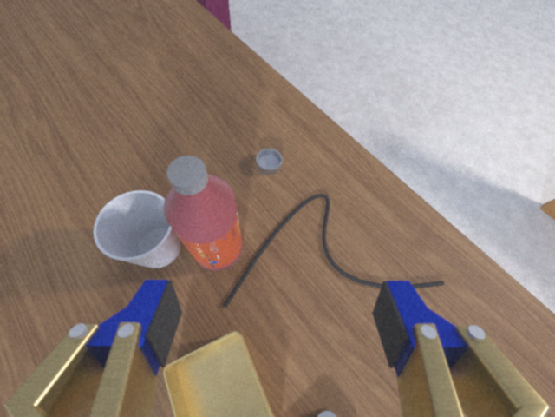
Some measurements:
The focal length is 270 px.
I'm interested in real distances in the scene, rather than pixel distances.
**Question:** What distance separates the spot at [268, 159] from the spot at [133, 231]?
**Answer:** 230 mm

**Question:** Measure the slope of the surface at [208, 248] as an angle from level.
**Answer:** 90 deg

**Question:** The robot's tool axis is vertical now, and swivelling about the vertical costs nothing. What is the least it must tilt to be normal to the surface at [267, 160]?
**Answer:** 1 deg

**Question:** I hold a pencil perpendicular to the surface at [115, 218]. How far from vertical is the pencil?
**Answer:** 81 deg

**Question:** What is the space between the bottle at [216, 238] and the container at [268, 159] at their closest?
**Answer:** 103 mm

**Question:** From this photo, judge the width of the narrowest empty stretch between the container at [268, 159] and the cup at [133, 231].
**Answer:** 156 mm

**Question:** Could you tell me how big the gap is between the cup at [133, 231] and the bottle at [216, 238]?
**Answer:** 4 mm

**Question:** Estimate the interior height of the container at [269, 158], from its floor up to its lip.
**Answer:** 14 mm

